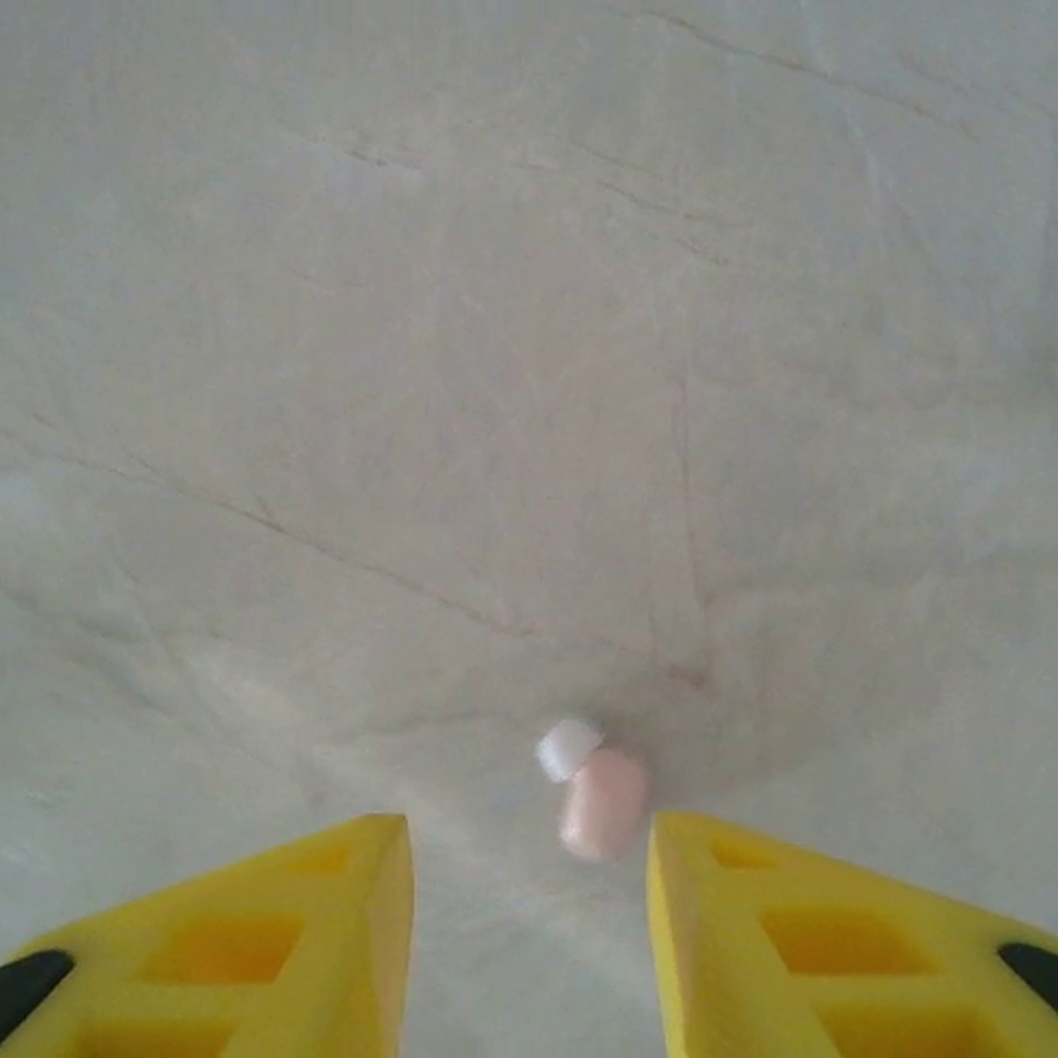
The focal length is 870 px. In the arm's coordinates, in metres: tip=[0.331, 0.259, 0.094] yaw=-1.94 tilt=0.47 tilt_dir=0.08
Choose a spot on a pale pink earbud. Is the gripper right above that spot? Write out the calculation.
Pale pink earbud: at (605, 810)
Spot straight below the gripper: (616, 692)
Gap right in the picture ≈ -0.003 m
Gap up in the picture ≈ -0.024 m
Picture right, in the arm's axes = (cos(yaw), sin(yaw)) = (cos(-1.94), sin(-1.94)) = (-0.361, -0.933)
Picture up, in the arm's axes = (-sin(yaw), cos(yaw)) = (0.933, -0.361)
Move = gap right · picture right + gap up · picture up = -0.003 · (-0.361, -0.933) + (-0.024) · (0.933, -0.361) = (-0.021, 0.011) m
New position = tip + move = (0.331, 0.259) + (-0.021, 0.011) = (0.310, 0.270) m
Length of the move = √((-0.021)² + 0.011²) = 0.024 m
Lined up (within 0.02 m)? 0.024 ≥ 0.02, so no
